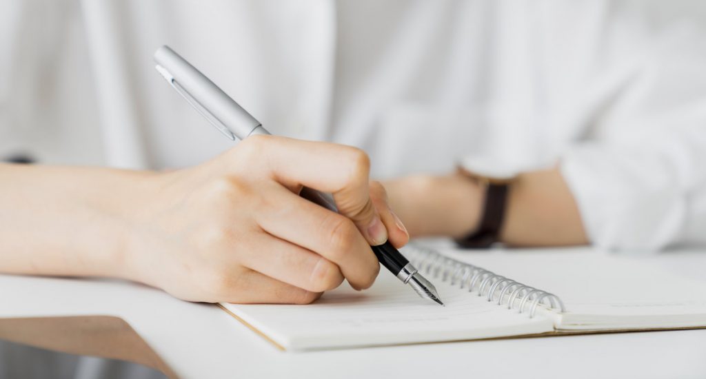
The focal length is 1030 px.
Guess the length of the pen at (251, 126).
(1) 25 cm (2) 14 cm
(2)
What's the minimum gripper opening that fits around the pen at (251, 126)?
1 cm
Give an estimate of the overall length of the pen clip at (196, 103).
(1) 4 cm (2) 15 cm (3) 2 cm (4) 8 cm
(1)
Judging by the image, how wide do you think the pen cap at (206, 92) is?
1 cm
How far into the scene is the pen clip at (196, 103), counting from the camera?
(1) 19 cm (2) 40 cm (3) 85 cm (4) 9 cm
(2)
